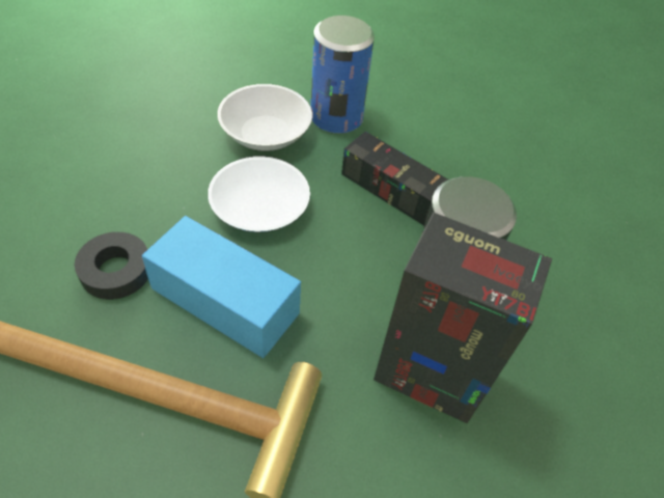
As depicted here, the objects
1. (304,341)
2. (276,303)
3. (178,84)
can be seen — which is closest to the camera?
(276,303)

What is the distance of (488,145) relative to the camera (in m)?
0.728

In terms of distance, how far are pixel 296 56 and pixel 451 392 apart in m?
0.529

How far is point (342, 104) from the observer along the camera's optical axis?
68.2cm

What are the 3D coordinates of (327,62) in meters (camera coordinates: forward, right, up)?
(0.644, -0.005, 0.203)

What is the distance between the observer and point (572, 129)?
2.490 feet

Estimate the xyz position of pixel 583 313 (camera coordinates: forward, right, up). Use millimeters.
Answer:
(583, 249, -64)

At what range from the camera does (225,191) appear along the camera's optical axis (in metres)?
0.639

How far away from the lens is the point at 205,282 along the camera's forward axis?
51.1 centimetres

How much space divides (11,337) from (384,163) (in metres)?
0.390

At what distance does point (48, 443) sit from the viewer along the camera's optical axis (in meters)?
0.471

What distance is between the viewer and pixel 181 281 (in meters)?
0.515

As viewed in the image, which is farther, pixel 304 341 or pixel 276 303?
pixel 304 341

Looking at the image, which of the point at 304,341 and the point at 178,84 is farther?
the point at 178,84

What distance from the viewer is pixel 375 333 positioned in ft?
1.816

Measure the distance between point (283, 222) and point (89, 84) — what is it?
339 millimetres

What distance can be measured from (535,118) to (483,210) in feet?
1.051

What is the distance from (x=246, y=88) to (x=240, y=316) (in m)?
0.333

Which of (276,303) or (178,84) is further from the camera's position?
(178,84)

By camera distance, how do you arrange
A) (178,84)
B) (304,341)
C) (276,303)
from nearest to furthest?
(276,303) < (304,341) < (178,84)

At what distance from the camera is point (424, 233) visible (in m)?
0.412

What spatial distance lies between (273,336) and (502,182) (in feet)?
1.113

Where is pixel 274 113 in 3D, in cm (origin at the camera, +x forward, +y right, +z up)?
(72.7, -7.1, 16.6)
